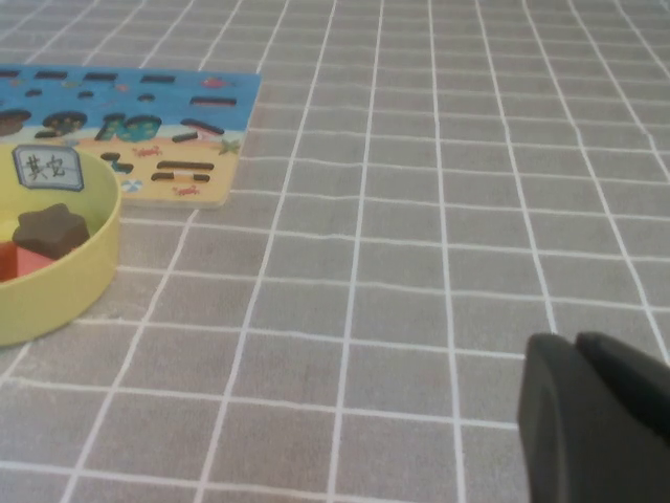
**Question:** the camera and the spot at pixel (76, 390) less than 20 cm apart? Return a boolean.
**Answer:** false

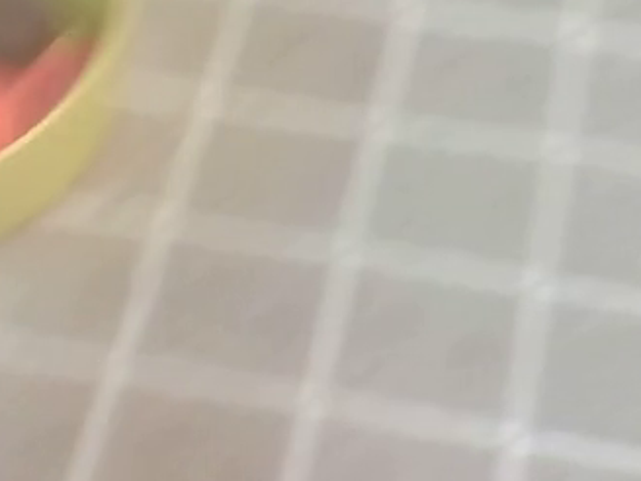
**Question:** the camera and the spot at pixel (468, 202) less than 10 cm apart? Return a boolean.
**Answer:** false

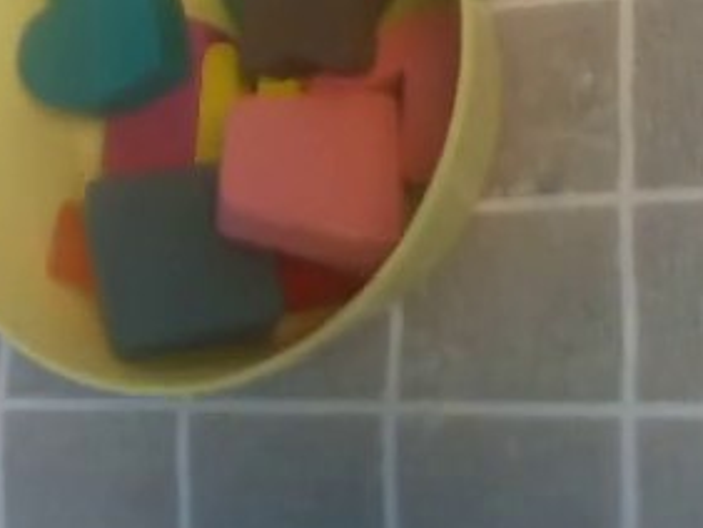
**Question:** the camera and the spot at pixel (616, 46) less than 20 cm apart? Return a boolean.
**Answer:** false

